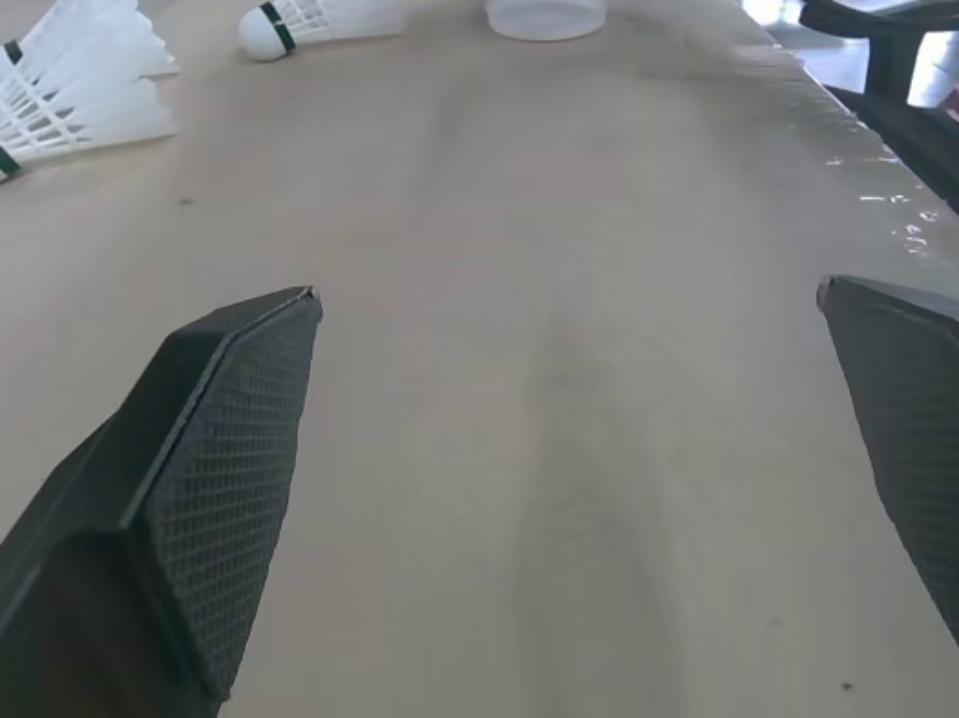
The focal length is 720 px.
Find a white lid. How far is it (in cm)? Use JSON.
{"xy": [554, 11], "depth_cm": 41.0}
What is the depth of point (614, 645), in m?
0.119
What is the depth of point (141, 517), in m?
0.056
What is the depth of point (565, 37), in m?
0.379
